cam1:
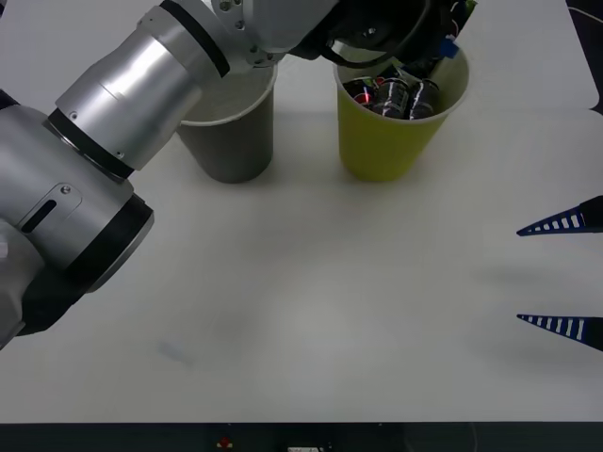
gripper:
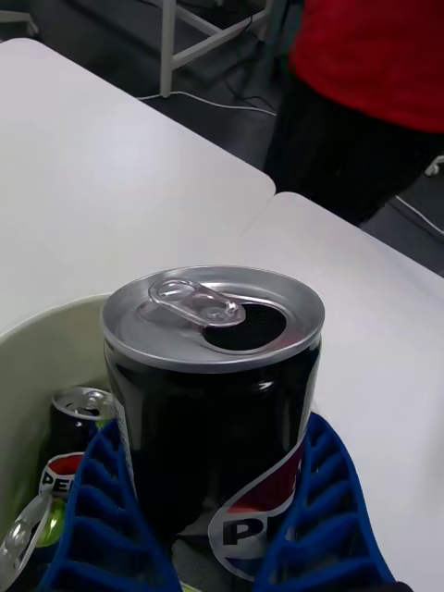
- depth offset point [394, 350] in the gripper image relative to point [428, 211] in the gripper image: -1173 millimetres
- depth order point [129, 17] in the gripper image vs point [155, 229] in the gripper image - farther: point [129, 17] in the gripper image
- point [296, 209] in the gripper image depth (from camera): 604 millimetres
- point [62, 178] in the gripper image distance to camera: 543 millimetres
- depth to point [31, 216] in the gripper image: 500 millimetres
